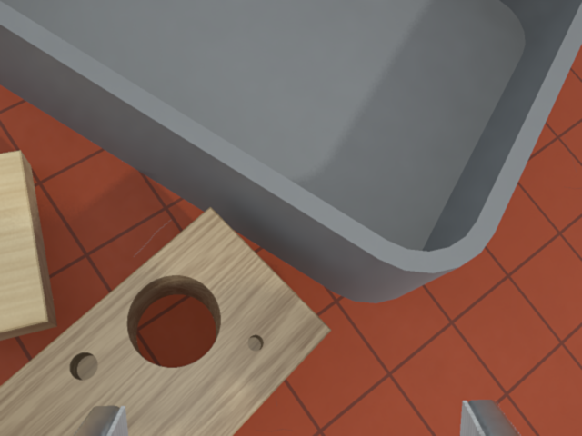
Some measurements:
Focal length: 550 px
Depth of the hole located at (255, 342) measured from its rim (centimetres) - 0.7cm
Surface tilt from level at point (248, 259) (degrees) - 0 deg
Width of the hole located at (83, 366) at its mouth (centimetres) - 0.8cm
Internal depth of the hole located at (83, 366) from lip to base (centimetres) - 1.2cm
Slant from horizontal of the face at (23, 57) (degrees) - 90 deg
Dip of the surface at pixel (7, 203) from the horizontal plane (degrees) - 0 deg
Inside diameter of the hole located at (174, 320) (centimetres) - 2.7cm
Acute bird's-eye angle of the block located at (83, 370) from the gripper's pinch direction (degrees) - 45 deg
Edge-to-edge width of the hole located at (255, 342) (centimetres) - 0.5cm
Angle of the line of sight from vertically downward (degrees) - 21 deg
